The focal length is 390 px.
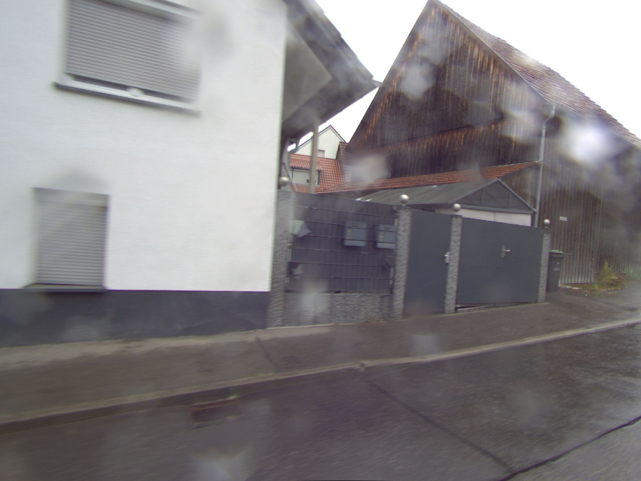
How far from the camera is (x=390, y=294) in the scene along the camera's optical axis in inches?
263

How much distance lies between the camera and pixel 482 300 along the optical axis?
799 centimetres

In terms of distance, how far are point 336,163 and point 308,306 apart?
101 ft

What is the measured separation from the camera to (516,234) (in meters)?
8.28

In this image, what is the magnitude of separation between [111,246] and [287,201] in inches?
89.7

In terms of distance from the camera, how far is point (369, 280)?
6509 millimetres

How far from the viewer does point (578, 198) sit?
12488mm

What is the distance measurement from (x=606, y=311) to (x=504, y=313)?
2.41m

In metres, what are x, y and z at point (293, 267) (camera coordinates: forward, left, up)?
(5.79, 0.39, -0.37)

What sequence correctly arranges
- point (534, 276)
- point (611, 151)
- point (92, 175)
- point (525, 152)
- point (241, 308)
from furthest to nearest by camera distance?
point (611, 151), point (525, 152), point (534, 276), point (241, 308), point (92, 175)

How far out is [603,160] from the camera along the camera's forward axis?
13.2 m

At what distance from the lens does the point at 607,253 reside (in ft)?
45.3

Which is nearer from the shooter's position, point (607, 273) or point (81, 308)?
point (81, 308)

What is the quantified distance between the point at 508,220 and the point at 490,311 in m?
2.15

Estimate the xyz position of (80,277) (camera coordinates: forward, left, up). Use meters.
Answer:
(5.07, 2.94, -0.44)

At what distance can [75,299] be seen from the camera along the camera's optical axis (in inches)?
191

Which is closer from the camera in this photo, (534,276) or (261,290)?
(261,290)

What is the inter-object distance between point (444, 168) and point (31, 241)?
1192 centimetres

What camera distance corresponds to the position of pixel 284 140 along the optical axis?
5484 millimetres

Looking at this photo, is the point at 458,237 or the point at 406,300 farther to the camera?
the point at 458,237

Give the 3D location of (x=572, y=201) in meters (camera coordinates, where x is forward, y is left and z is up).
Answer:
(12.17, -8.10, 1.21)

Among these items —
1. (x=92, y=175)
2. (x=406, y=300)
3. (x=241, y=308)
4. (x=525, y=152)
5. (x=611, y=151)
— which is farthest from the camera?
(x=611, y=151)

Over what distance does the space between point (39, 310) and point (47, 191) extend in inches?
51.5
